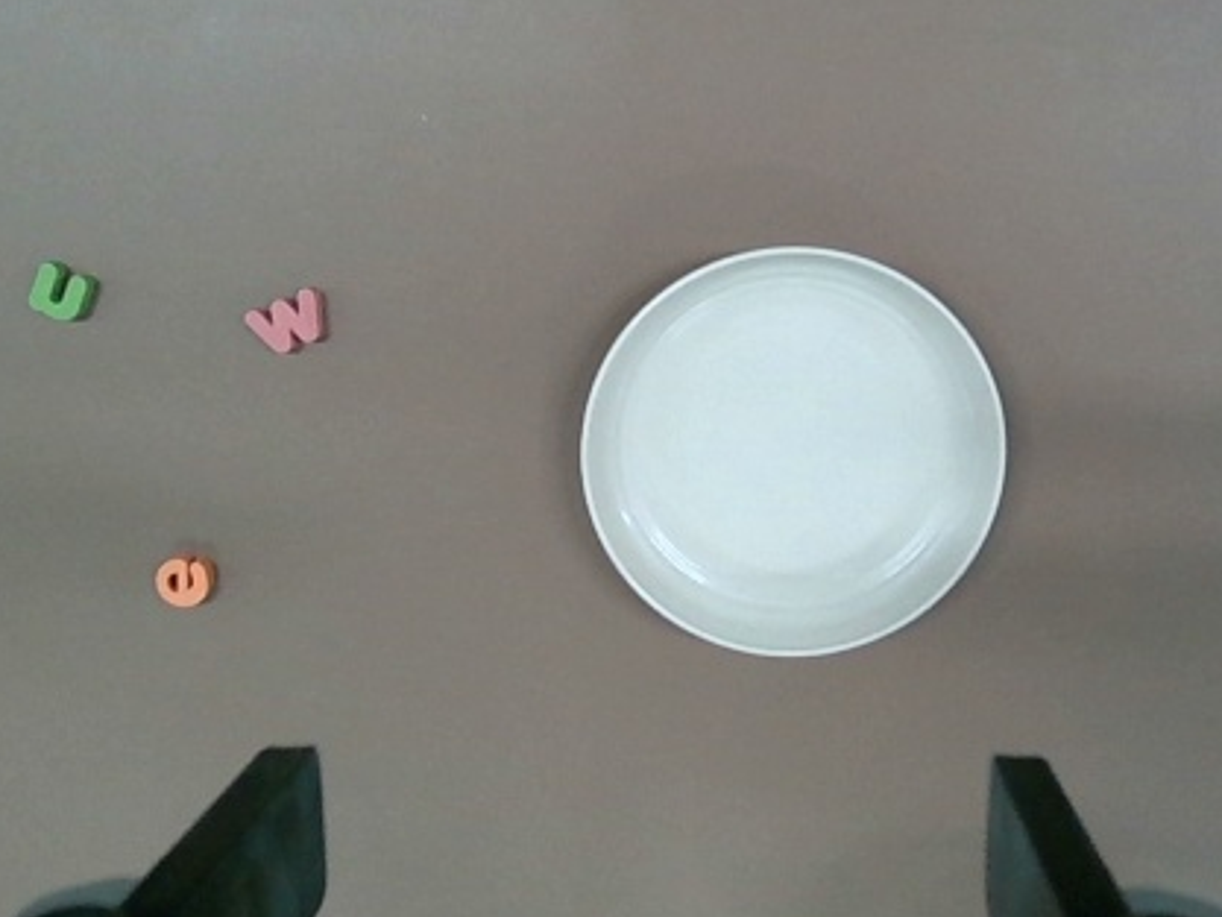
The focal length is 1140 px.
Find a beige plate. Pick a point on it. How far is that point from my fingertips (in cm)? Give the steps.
Where the fingertips would meet: at (665, 780), depth ≈ 16.4 cm
Beige plate: at (792, 455), depth ≈ 55.1 cm
Ahead = object depth - fingertip depth = 55.1 - 16.4 = 38.7 cm
Right of the fingertips ≈ 3.6 cm
Down from the fingertips ≈ -1.7 cm
Straight-line distance = √(ahead² + right² + down²) = √(38.7² + 3.6² + (-1.7)²) = 38.9 cm
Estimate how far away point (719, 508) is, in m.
0.556
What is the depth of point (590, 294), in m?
0.539
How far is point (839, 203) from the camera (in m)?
0.532
